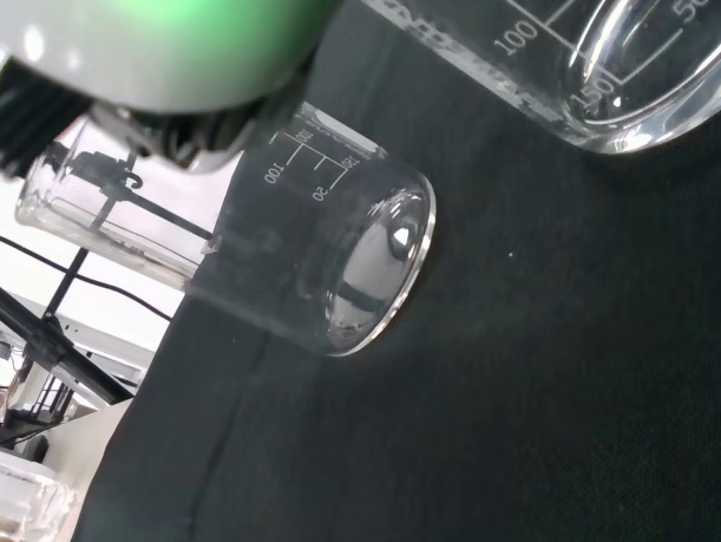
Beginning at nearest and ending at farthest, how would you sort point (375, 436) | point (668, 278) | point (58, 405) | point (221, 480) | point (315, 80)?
point (668, 278), point (375, 436), point (221, 480), point (315, 80), point (58, 405)

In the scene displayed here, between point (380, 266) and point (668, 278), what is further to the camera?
point (380, 266)

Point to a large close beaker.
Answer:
(600,65)

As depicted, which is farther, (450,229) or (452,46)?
(450,229)

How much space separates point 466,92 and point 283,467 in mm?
132

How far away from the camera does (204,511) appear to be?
0.269 meters

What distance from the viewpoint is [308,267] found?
23.6cm

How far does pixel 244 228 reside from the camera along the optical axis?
8.68 inches

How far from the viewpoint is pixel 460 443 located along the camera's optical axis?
5.94 inches

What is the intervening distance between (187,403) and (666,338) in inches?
11.45

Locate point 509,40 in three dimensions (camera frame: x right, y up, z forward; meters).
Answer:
(0.027, 0.042, 0.131)

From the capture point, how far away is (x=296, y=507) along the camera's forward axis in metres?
0.204

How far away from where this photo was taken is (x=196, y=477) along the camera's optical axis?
0.296m

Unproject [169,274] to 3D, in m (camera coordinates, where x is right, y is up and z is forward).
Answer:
(-0.054, -0.001, 0.205)

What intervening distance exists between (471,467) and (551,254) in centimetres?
4.7

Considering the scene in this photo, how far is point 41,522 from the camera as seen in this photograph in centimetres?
54.4

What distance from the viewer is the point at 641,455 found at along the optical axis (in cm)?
11.0

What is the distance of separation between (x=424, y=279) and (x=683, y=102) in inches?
3.41
